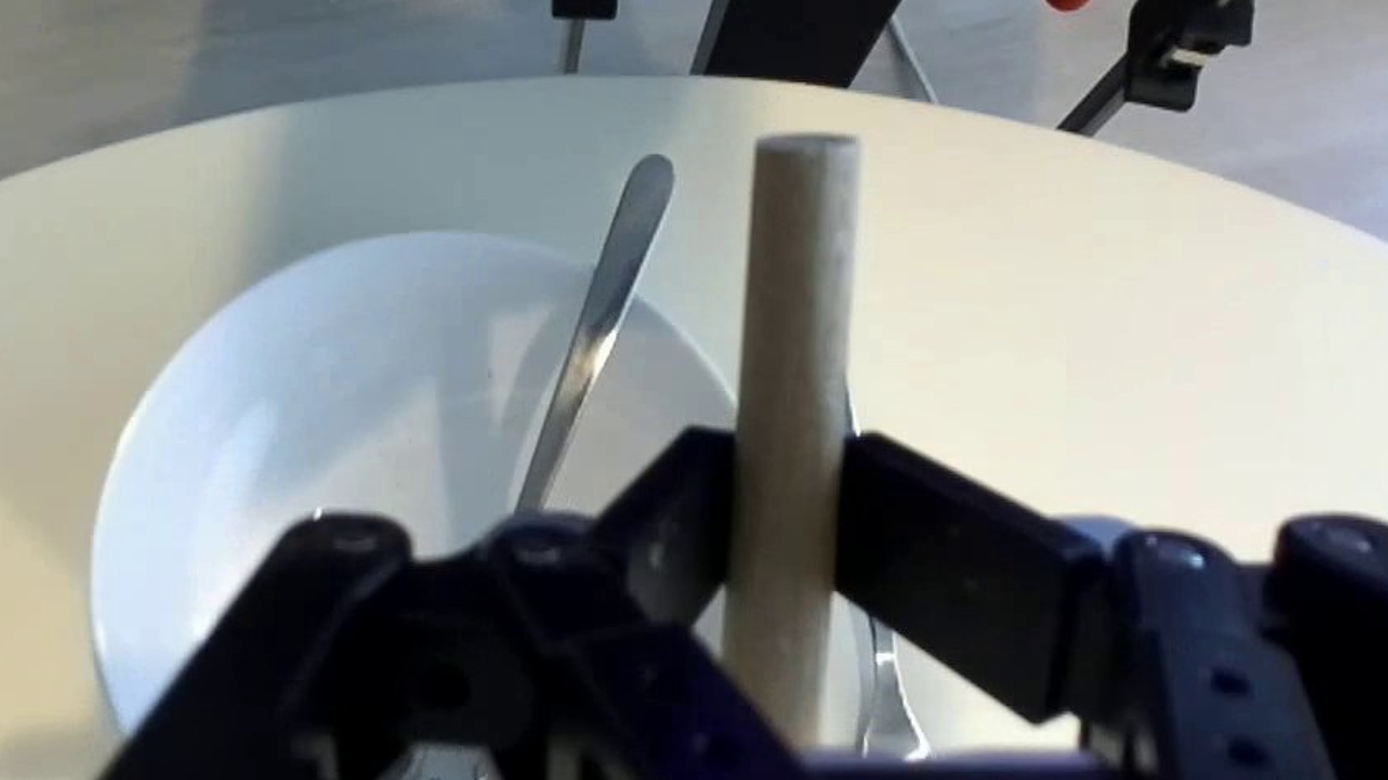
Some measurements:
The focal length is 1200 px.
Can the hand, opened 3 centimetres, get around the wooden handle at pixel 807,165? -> yes
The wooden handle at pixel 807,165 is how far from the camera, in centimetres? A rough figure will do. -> 14
